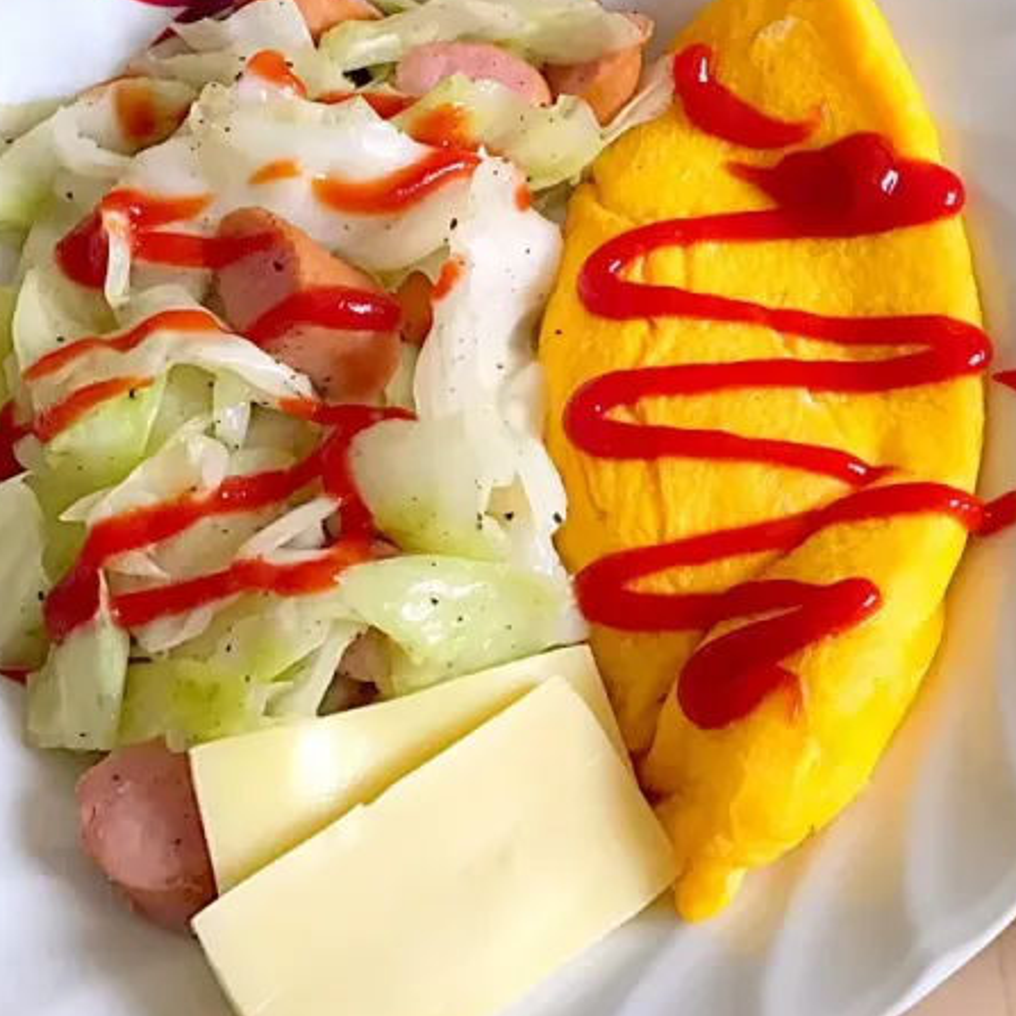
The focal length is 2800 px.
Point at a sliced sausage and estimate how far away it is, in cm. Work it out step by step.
Position in the image: (280, 319)
Endpoints: (219, 226), (385, 382)
Span in the image = √((385 − 219)² + (382 − 226)²) = 228 px
True span ≈ 4.1 cm
Depth = focal length × true span ÷ span in the image = 2800 × 4.1 ÷ 228 = 50.4 cm
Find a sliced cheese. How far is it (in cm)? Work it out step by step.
Position in the image: (353, 758)
Endpoints: (203, 817), (589, 658)
Span in the image = √((589 − 203)² + (817 − 658)²) = 417 px
True span ≈ 7.1 cm
Depth = focal length × true span ÷ span in the image = 2800 × 7.1 ÷ 417 = 47.7 cm
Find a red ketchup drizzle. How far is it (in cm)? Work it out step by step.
Position in the image: (919, 360)
Endpoints: (721, 721), (810, 128)
Span in the image = √((810 − 721)² + (721 − 128)²) = 600 px
True span ≈ 11.0 cm
Depth = focal length × true span ÷ span in the image = 2800 × 11.0 ÷ 600 = 51.3 cm
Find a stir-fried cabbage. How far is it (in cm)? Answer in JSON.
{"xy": [242, 396], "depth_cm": 50.2}
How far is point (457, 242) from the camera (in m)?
0.516
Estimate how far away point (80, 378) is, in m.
0.493
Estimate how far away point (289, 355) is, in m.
0.506
